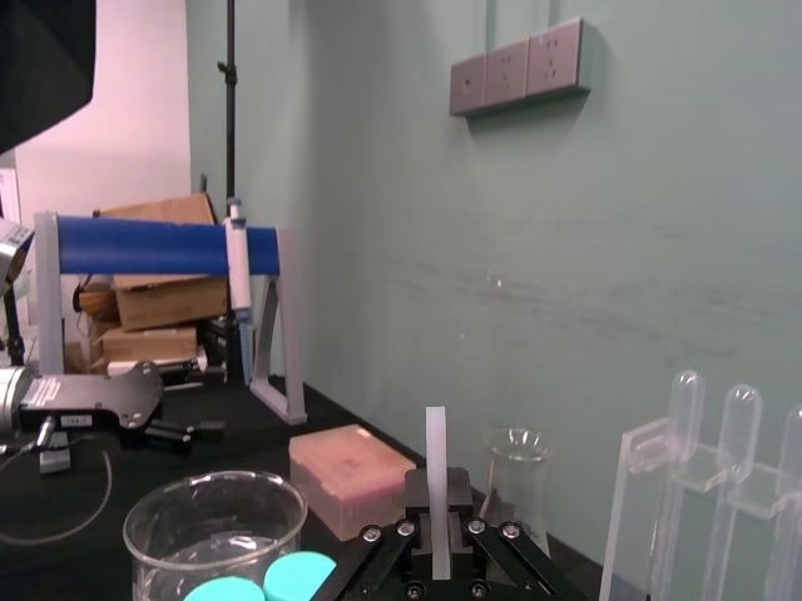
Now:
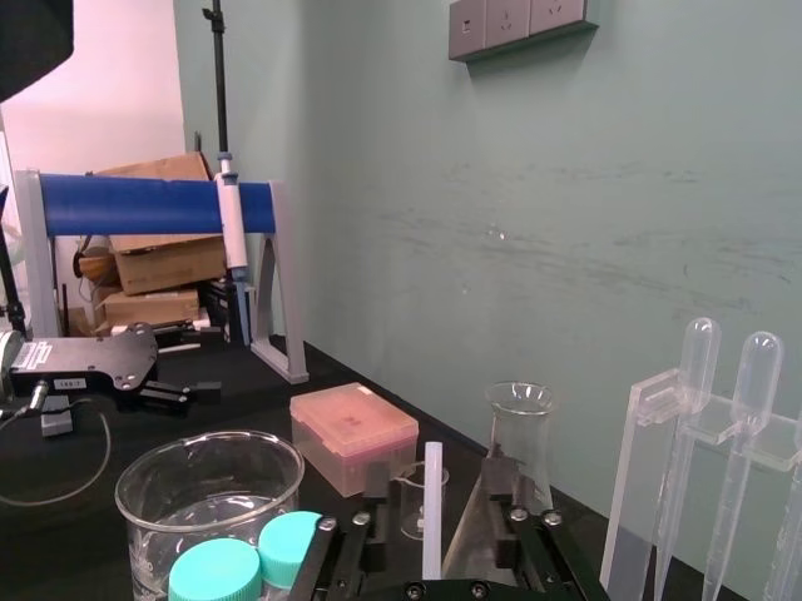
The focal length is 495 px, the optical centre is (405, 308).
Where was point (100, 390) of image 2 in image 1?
[106, 427]
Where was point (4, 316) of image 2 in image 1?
[4, 350]
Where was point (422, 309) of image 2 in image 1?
[420, 353]
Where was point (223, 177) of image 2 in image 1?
[232, 221]
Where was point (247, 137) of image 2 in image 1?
[252, 180]
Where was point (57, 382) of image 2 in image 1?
[63, 419]
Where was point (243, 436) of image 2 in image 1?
[248, 476]
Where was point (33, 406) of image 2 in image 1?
[39, 442]
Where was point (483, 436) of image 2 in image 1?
[480, 481]
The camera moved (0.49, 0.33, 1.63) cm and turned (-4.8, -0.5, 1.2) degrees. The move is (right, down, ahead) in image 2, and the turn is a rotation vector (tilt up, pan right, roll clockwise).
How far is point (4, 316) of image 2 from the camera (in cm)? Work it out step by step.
Same point in image 1: (4, 350)
Lens distortion: small
Without the rotation = (4, 350) rotated by (4.8, 0.5, -1.2) degrees = (13, 317)
Disparity in x = 13 − 4 = 9 px, too small to triangulate
Depth by eye ≈ 105.7 cm
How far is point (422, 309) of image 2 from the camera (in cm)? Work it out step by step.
Same point in image 1: (420, 353)
Lens distortion: small
Without the rotation = (420, 353) rotated by (4.8, 0.5, -1.2) degrees = (425, 311)
Disparity in x = 425 − 422 = 3 px, too small to triangulate
Depth by eye ≈ 103.5 cm
